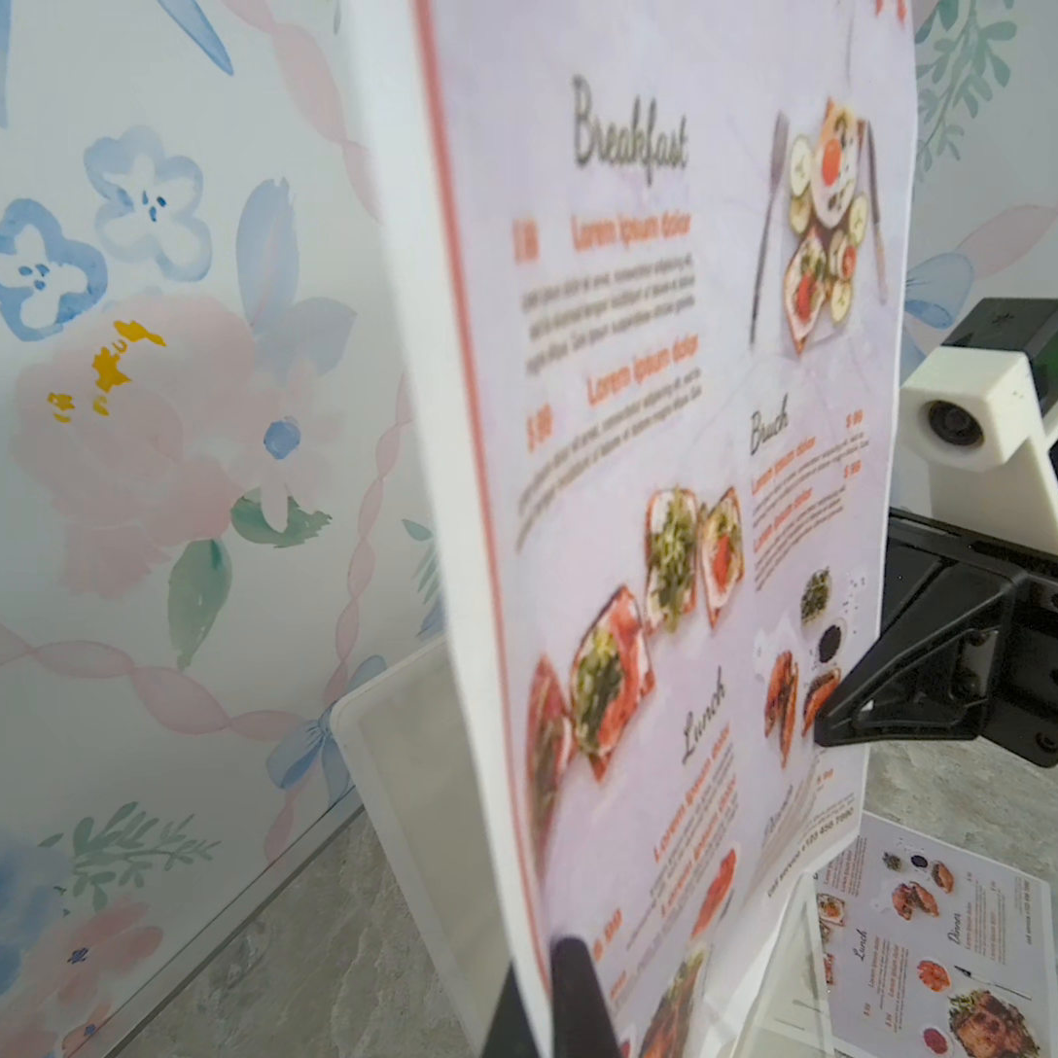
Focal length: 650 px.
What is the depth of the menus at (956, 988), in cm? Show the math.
Real size ≈ 18.0 cm
Opposite edges: (830, 998), (1056, 981)
Size in pixels = √((1056 - 830)² + (998 - 981)²) = 227 px
Depth = focal length · real size / size in pixels = 650 · 18.0 / 227 = 51.5 cm
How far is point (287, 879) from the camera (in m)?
0.586
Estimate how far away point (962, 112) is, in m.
0.565
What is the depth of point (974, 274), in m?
0.614
